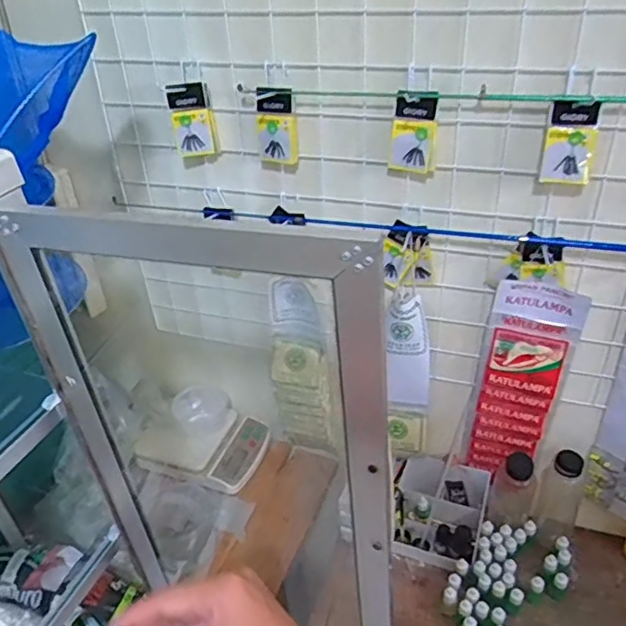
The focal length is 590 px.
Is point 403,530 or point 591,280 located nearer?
point 591,280

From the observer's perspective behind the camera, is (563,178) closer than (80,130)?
Yes

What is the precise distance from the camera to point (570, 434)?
88.7 centimetres

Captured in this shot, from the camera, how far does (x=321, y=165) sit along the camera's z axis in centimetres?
78.3

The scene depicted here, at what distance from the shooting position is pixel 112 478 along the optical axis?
58.0 cm

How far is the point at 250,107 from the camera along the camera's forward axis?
77.0 centimetres

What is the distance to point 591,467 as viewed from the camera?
0.904 meters

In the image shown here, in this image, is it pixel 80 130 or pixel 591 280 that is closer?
pixel 591 280

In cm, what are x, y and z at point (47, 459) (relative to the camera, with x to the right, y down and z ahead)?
(-33.7, 18.5, 74.8)

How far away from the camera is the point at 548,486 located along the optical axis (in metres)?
0.957

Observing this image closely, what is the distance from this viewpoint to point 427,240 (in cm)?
78.5

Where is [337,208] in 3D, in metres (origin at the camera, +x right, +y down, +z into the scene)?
(0.034, -0.143, 0.806)

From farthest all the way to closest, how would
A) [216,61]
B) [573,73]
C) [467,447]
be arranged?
[467,447] > [216,61] > [573,73]

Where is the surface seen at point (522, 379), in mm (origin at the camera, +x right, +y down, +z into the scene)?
(297, 94, 834)

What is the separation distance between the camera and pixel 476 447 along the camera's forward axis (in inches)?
37.88

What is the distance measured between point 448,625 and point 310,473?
0.306m

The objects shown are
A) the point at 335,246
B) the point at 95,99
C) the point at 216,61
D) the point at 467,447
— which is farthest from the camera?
the point at 467,447

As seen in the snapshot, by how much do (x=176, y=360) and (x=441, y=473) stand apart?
0.516 m

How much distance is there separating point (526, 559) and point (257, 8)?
883mm

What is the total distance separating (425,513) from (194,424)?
1.391 ft

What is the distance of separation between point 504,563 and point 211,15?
0.885 metres

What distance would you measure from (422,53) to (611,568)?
82.4 cm

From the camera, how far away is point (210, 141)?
794 mm
